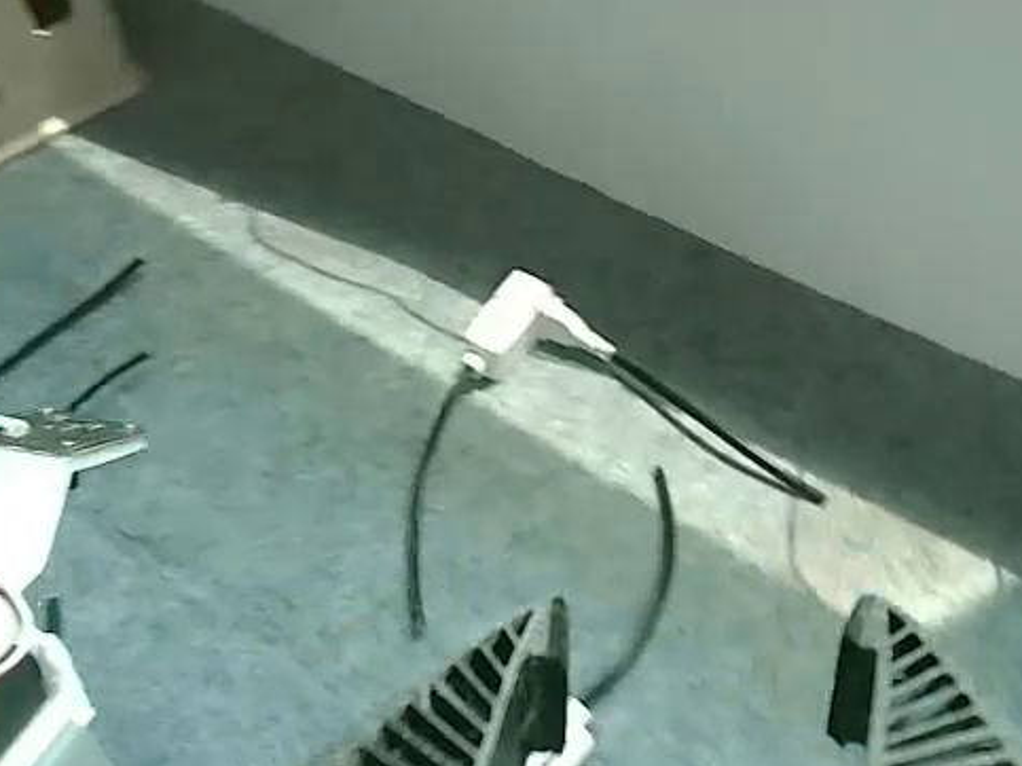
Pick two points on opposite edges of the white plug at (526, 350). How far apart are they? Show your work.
Real size: about 4.9 cm
Edge pixels: (499, 380), (568, 305)
Size in the image = sqrt((568 - 499)^2 + (380 - 305)^2) = 102 px
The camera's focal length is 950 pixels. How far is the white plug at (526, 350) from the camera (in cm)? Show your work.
Distance from the camera = focal length * real size / size in the image = 950 * 4.9 / 102 = 45.6 cm
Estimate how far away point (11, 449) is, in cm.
25.3
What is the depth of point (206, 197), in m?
0.514
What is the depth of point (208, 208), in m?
0.511
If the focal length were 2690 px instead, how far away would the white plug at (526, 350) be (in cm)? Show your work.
Distance from the camera = focal length * real size / size in the image = 2690 * 4.9 / 102 = 129.2 cm
